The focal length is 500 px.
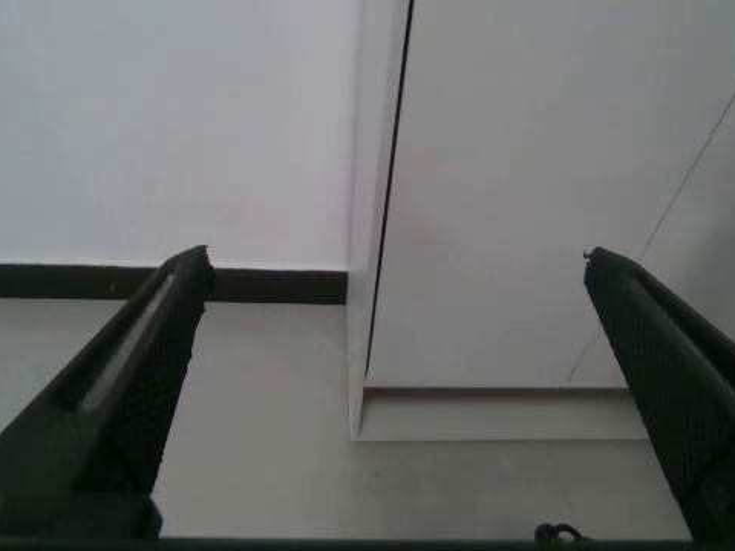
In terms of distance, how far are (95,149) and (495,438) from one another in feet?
1.915

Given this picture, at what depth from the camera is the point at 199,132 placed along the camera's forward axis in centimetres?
56.9

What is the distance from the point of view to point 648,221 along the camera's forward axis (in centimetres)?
38.5

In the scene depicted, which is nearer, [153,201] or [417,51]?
[417,51]

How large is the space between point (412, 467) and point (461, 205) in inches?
13.56

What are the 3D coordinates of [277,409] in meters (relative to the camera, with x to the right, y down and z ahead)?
(-0.110, 0.165, 0.609)

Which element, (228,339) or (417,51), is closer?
(417,51)

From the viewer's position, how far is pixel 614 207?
37.4 cm

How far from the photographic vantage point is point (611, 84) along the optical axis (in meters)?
0.311

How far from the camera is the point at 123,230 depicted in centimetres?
64.9

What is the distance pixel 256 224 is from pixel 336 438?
289mm

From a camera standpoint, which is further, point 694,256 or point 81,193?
point 81,193

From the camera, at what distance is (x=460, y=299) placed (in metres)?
0.434

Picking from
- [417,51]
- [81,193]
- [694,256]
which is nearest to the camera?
[417,51]

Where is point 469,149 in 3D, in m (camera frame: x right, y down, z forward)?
(0.068, -0.084, 0.336)

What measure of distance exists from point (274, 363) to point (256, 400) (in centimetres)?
5.7

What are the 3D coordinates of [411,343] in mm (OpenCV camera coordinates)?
(41, 65, 472)

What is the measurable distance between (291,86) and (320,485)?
44.0 centimetres

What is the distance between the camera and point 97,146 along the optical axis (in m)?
0.572

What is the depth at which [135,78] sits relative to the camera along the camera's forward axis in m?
0.528

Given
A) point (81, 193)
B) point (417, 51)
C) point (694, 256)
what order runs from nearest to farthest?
point (417, 51) < point (694, 256) < point (81, 193)

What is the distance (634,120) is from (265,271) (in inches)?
19.52

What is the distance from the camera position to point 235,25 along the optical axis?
0.500m
